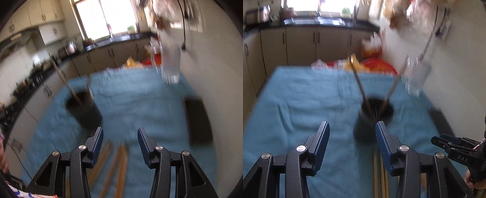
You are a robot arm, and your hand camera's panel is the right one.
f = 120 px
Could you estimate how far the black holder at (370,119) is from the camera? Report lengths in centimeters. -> Roughly 25.4 centimeters from the viewpoint.
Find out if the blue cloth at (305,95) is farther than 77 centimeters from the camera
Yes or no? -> No.
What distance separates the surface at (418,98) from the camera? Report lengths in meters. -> Maybe 0.539 meters.
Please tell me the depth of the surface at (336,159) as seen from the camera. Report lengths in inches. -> About 10.2 inches.
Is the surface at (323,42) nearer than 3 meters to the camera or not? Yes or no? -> Yes.
